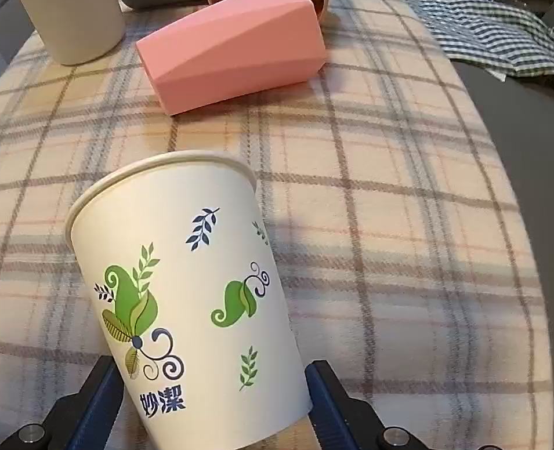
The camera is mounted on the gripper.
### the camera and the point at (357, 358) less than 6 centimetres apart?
No

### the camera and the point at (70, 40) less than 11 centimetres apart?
No

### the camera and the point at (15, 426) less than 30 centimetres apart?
Yes

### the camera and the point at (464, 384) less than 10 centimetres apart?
No

